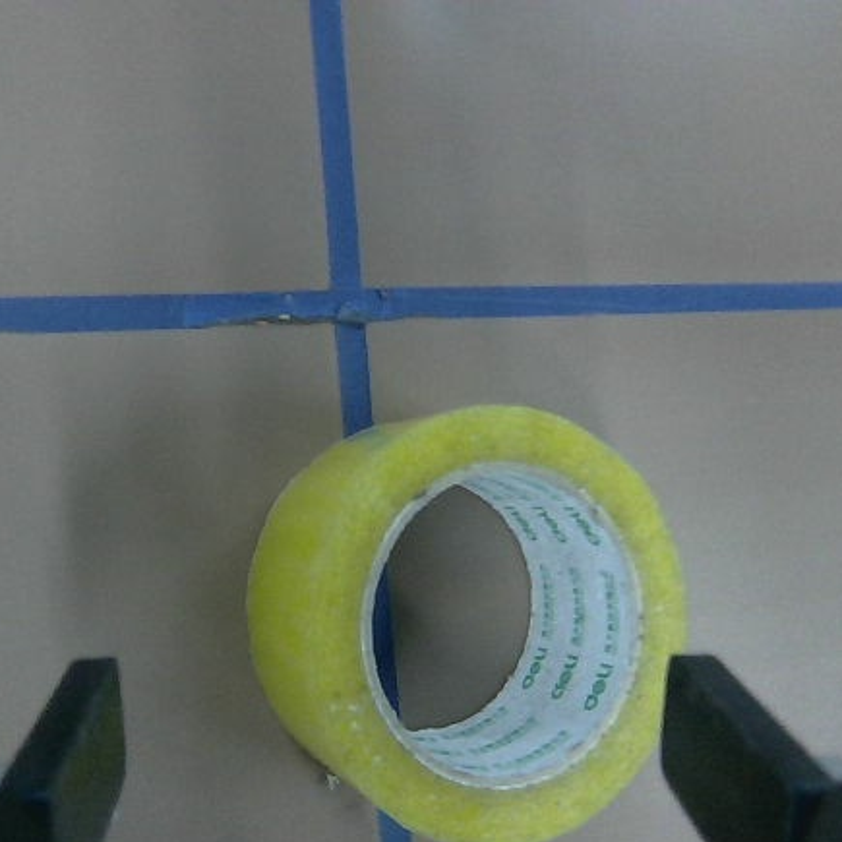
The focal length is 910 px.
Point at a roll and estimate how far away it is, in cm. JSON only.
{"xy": [513, 775], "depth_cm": 23.2}
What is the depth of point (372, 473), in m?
0.219
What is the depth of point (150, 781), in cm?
24.5
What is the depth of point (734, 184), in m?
0.324
